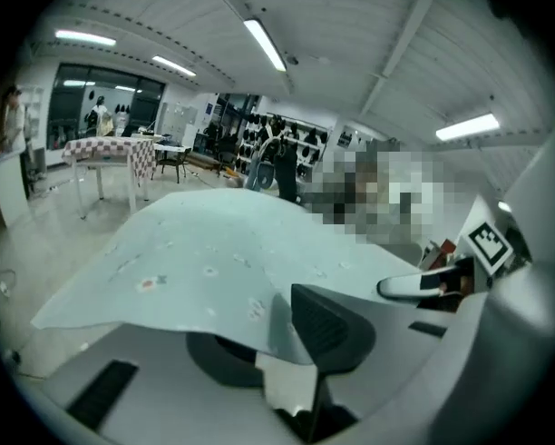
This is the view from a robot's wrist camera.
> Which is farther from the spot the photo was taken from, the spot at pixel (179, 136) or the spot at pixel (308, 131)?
spot at pixel (179, 136)
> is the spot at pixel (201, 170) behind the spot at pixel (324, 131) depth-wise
yes
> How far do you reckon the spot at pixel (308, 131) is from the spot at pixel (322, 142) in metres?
0.42
